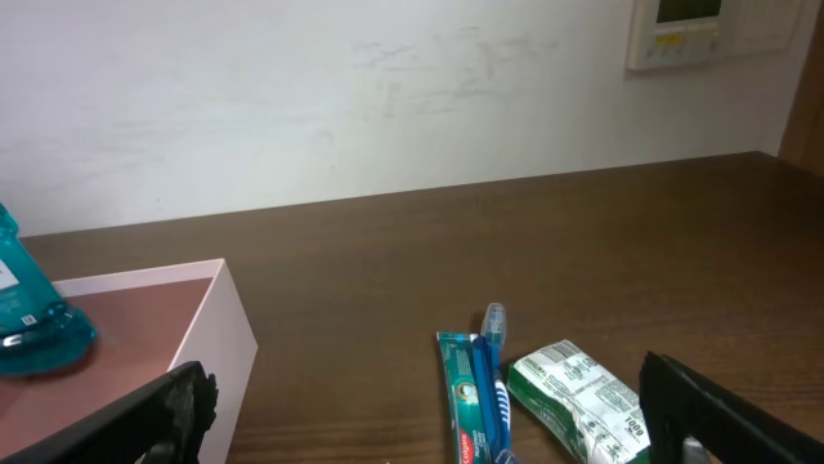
Which way would a fan aimed from the blue mouthwash bottle @ [46, 333] at the green-and-white packet @ [564, 387] push the air, right or left as seen by the camera? Answer in JSON.
=> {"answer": "right"}
If you guide a person facing the camera toward the blue mouthwash bottle @ [46, 333] by clock directions, with 12 straight ahead, is it closer to 3 o'clock or 9 o'clock? Answer in JSON.
=> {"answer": "3 o'clock"}
Which vertical edge of the frame is not the closest one to the green-and-white packet @ [564, 387], right or left? Answer in JSON.
=> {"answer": "left"}
